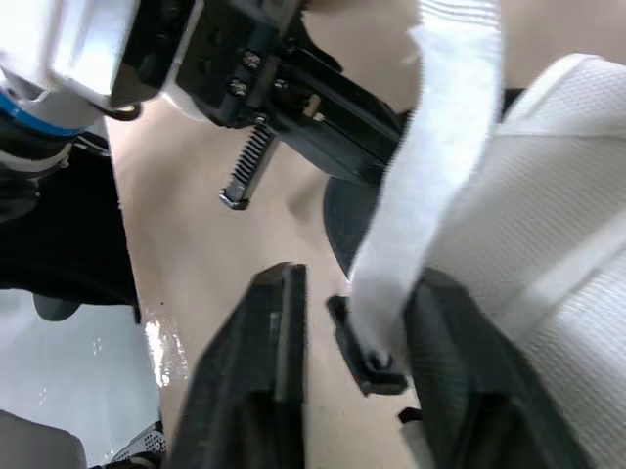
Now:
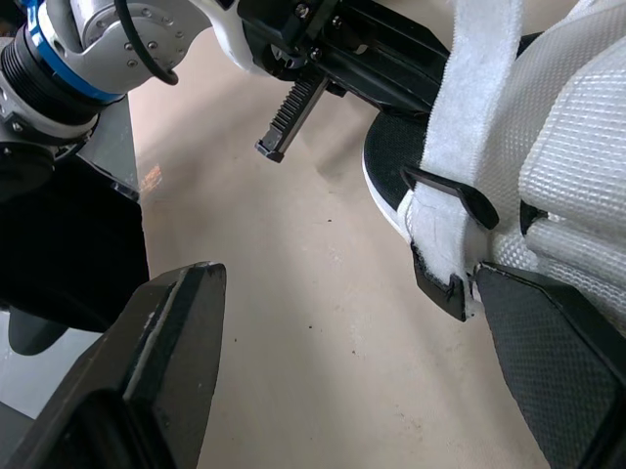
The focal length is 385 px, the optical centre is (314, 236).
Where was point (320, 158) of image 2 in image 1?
[289, 193]
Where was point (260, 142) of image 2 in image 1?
[224, 191]
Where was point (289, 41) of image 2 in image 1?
[228, 117]
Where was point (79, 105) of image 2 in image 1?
[44, 142]
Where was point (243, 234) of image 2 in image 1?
[220, 270]
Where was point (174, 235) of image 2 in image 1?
[157, 263]
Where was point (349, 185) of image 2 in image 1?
[318, 227]
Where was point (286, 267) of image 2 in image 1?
hidden
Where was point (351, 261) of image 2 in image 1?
[321, 312]
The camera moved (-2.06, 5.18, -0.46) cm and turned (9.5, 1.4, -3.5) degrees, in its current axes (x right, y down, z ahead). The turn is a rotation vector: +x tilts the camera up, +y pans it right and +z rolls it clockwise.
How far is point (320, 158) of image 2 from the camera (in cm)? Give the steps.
In image 1: (289, 193)
Lens distortion: small
With the camera's turn undone = (289, 193) rotated by (-9.5, -1.4, 3.5) degrees = (280, 255)
Shift in y = 255 - 158 = 97 px
Pixels from centre = 255 - 236 = 19 px
Depth = (focal length · move down - pixels from centre · move ahead) / shift = (385 · 5.18 - 19 · (-0.46)) / 97 = (1994.3 - (-8.74)) / 97 = 2003.04 / 97 = 20.6 cm
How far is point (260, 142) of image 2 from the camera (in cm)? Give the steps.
In image 1: (224, 191)
Lens distortion: small
With the camera's turn undone = (224, 191) rotated by (-9.5, -1.4, 3.5) degrees = (216, 249)
Shift in y = 249 - 142 = 107 px
Pixels from centre = 249 - 236 = 13 px
Depth = (focal length · move down - pixels from centre · move ahead) / shift = (385 · 5.18 - 13 · (-0.46)) / 107 = (1994.3 - (-5.98)) / 107 = 2000.28 / 107 = 18.7 cm
